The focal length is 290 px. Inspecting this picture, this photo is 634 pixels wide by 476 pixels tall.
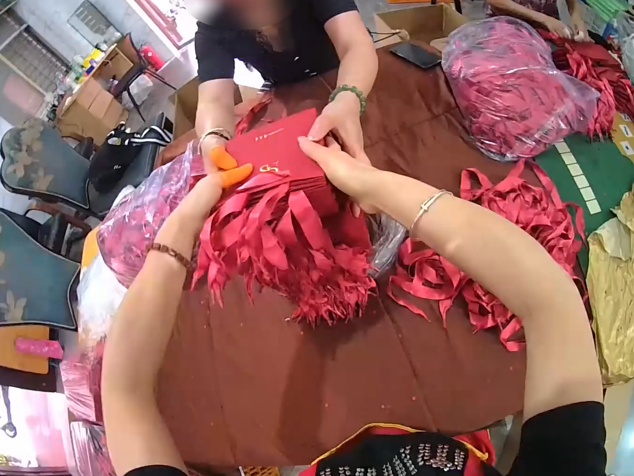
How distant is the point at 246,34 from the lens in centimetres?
55.7

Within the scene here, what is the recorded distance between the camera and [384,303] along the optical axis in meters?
0.477

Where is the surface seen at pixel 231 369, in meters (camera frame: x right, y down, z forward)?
(-0.173, 0.261, 0.516)

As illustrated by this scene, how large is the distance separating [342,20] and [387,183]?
46.7cm

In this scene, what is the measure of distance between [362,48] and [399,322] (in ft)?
1.703

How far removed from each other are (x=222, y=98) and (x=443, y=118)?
50.7 centimetres

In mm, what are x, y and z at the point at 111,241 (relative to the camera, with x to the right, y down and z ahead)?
(-508, 1, 580)

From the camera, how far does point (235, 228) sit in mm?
308

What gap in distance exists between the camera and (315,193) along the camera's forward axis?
306mm

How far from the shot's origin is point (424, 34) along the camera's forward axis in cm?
115.1

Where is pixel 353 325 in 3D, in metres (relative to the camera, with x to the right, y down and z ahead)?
(0.065, 0.152, 0.482)

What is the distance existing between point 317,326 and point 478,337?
0.282m

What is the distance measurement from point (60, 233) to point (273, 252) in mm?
2588

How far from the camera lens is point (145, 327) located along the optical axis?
0.743ft

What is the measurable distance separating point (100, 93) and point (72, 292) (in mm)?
2751

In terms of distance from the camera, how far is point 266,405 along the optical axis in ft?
1.523

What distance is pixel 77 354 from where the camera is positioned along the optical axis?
581mm

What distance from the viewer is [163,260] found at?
272 millimetres
